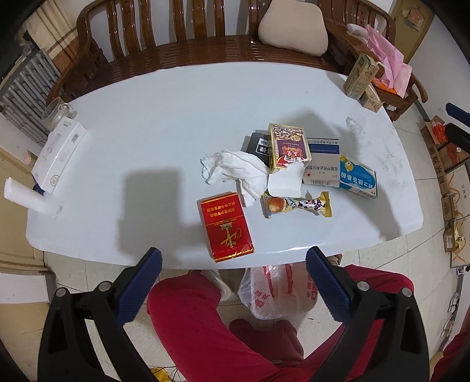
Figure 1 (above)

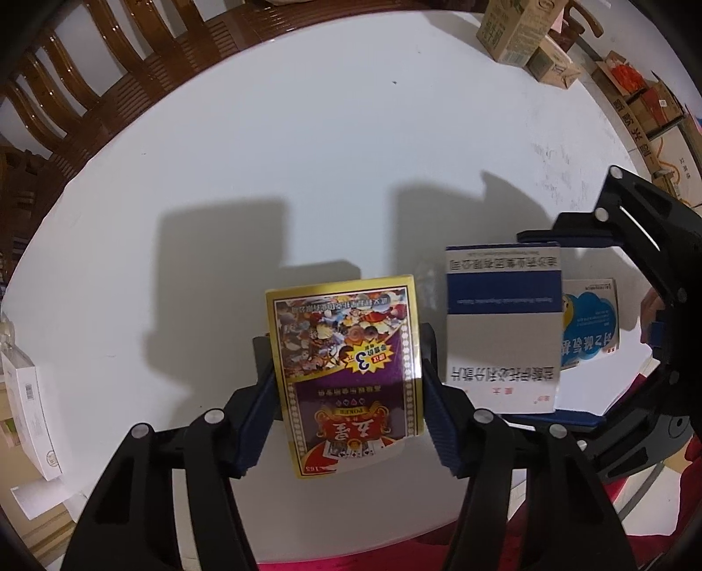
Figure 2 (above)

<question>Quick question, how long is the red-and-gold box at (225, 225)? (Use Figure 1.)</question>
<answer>~0.088 m</answer>
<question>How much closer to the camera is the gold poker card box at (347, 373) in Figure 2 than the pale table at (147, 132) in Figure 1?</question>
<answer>0.214 m</answer>
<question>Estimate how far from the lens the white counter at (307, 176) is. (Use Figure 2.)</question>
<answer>~0.162 m</answer>
